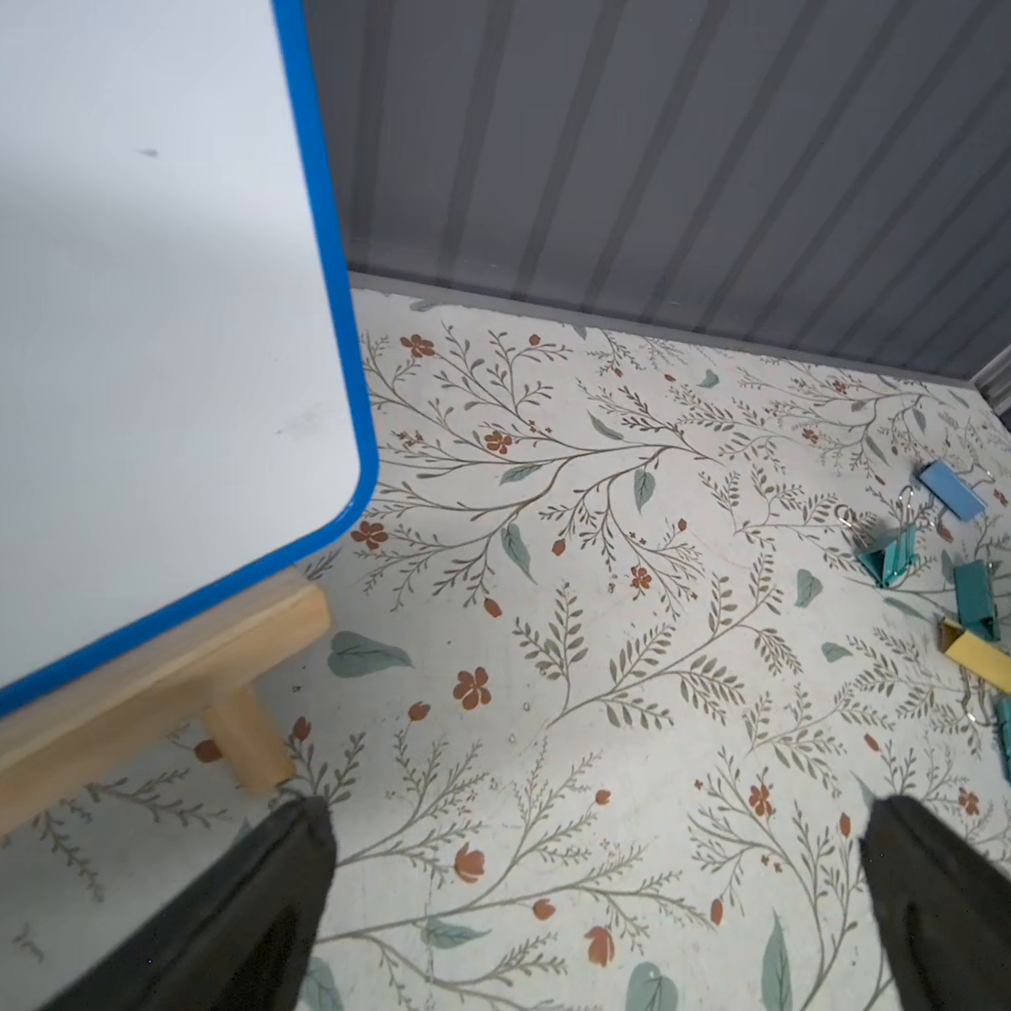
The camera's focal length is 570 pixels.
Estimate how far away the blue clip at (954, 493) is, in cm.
43.4
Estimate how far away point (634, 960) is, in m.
0.210
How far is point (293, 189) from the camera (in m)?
0.118
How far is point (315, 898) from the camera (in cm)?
9.1
